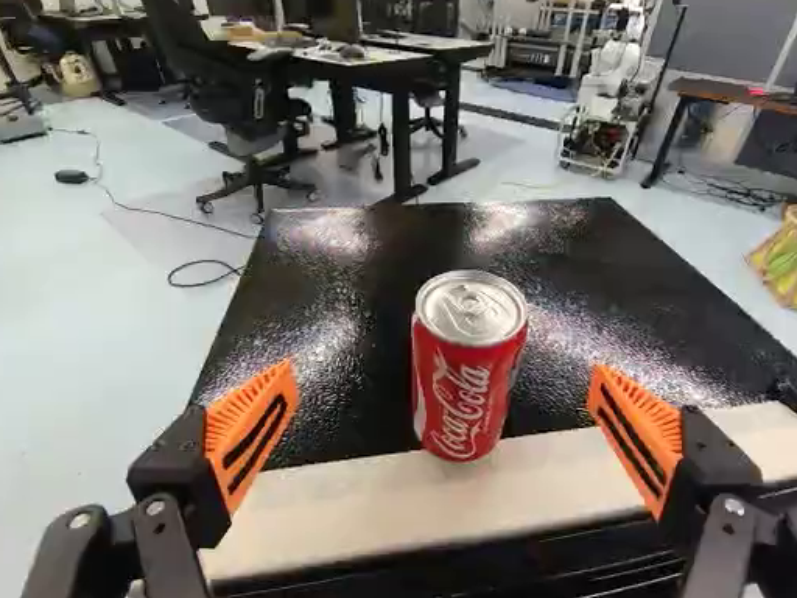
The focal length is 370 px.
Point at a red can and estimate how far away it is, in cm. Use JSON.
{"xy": [469, 316], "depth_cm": 17.6}
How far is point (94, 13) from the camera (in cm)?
356.1
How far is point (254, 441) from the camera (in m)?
0.142
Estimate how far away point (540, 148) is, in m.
3.259
